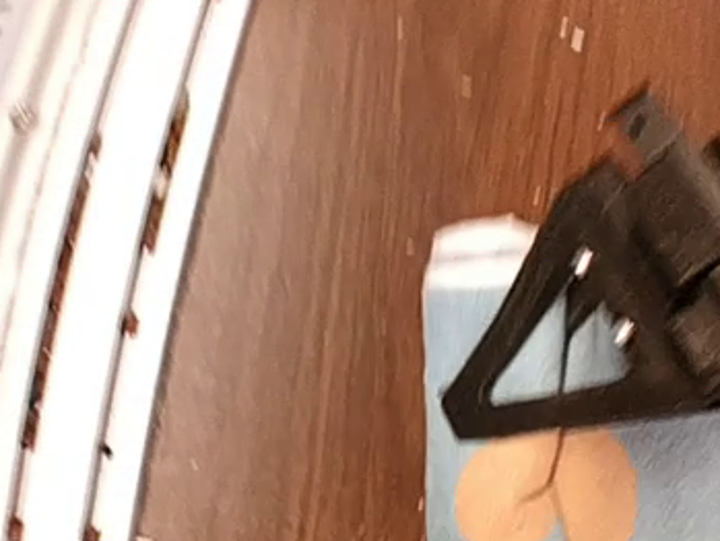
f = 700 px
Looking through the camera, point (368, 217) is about 24.2 cm away.
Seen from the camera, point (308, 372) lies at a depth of 23.2 cm.
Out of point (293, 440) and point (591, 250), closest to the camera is point (591, 250).
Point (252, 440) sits 22.8 cm from the camera.
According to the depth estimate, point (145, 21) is 25.2 cm from the camera.
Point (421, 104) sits 25.0 cm from the camera.
